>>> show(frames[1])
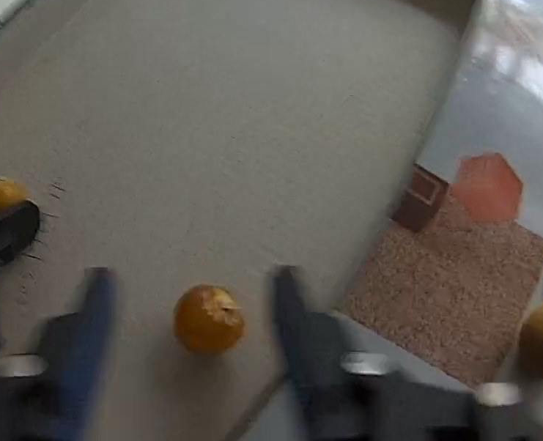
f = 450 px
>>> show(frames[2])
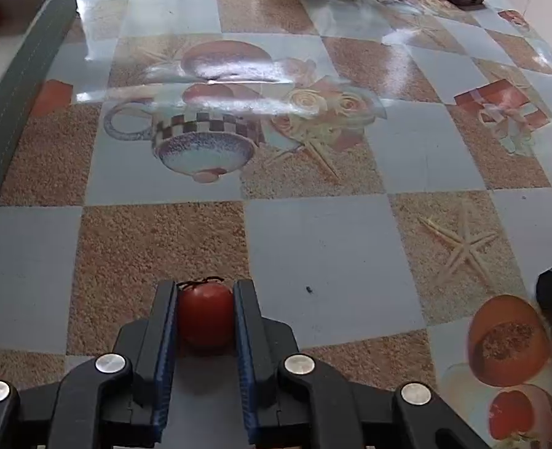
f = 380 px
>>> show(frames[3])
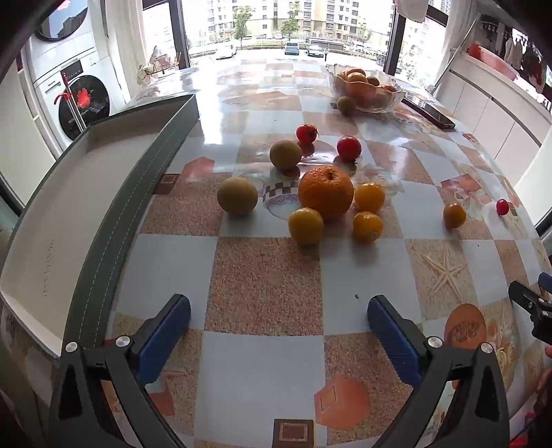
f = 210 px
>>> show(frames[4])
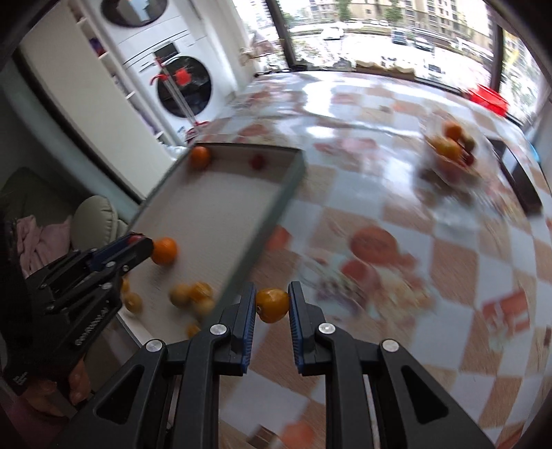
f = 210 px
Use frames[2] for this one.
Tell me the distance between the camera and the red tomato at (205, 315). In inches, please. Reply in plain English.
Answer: The red tomato at (205, 315) sits about 4.4 in away.
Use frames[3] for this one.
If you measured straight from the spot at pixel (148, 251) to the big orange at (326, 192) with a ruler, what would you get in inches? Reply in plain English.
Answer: That's roughly 4.9 in.
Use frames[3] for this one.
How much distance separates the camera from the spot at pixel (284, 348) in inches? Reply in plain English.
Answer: Close to 3.9 in.
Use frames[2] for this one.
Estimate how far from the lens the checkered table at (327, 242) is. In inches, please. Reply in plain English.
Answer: 5.9 in or so.
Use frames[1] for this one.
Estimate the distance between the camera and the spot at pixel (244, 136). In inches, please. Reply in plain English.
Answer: About 7.2 in.
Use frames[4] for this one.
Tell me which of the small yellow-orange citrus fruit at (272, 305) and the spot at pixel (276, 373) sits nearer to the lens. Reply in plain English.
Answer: The small yellow-orange citrus fruit at (272, 305), I think.
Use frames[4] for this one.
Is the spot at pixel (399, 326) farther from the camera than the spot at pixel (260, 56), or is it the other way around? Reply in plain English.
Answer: It's the spot at pixel (260, 56).
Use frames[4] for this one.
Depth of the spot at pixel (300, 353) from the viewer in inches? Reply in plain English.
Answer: That's 2.7 in.
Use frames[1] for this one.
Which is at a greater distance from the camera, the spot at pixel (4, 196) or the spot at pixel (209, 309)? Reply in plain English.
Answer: The farther one is the spot at pixel (4, 196).
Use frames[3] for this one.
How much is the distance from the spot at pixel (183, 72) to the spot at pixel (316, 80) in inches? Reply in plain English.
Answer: About 15.4 in.
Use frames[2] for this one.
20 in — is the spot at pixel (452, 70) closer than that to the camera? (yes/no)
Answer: yes
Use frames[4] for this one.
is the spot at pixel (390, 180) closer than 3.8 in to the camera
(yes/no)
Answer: no
